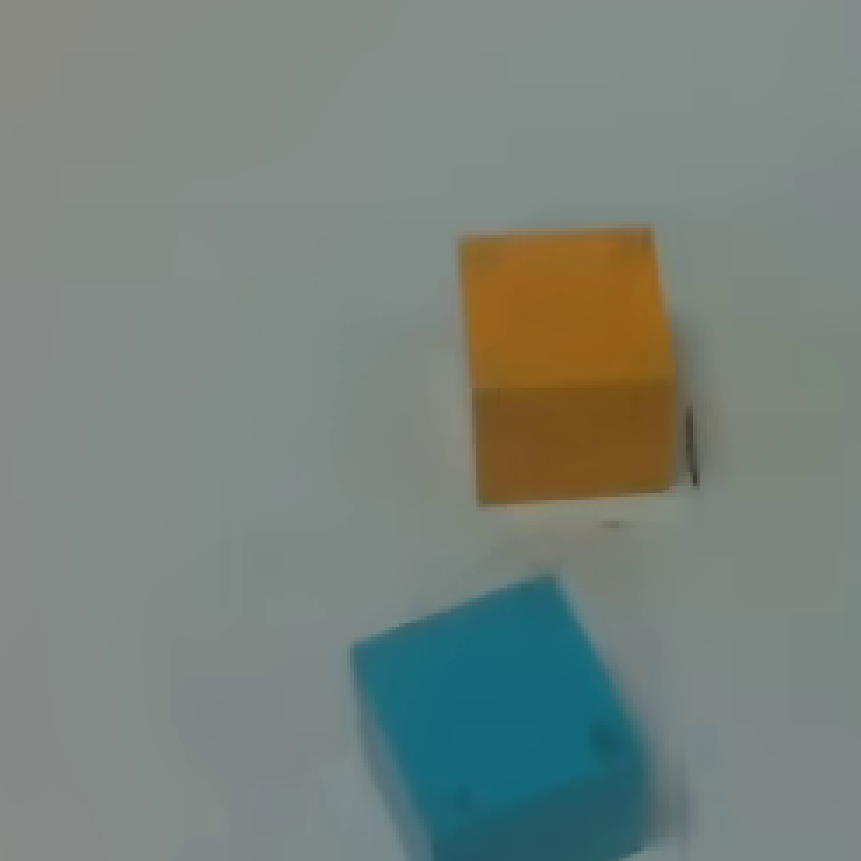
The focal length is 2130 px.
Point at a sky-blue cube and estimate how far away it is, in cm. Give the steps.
Pixel: (505, 743)
Endpoints: (386, 792), (617, 700)
Size in pixels = √((617 - 386)² + (792 - 700)²) = 249 px
Actual size ≈ 4.3 cm
Depth = focal length × actual size / size in pixels = 2130 × 4.3 / 249 = 36.8 cm
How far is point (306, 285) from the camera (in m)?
0.478
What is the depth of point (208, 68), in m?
0.521
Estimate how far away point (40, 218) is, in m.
0.487
